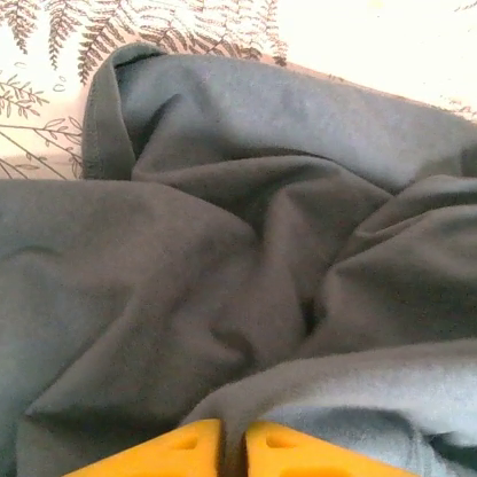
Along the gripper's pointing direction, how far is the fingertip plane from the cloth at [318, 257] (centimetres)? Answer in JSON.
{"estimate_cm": 10.6}
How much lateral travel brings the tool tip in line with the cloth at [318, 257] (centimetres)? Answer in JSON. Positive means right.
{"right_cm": 3.8}
